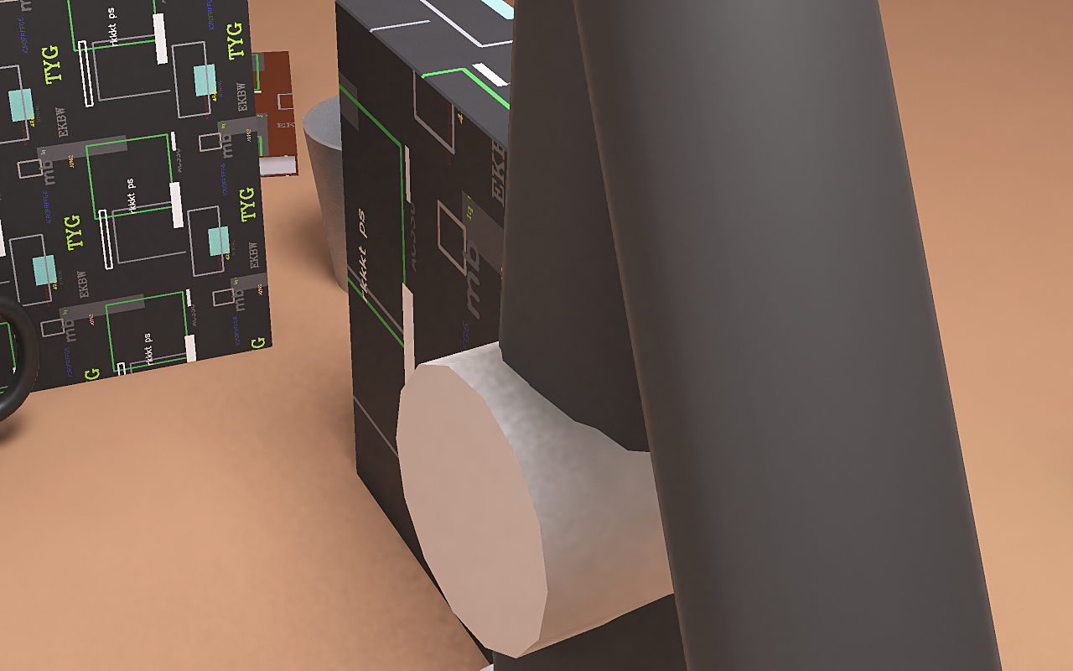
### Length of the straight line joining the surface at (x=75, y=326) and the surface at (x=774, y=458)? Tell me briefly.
It comes to 0.548 m.

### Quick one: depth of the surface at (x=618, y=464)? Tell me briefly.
The surface at (x=618, y=464) sits about 0.496 m away.

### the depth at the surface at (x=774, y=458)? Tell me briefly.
It's about 0.374 m away.

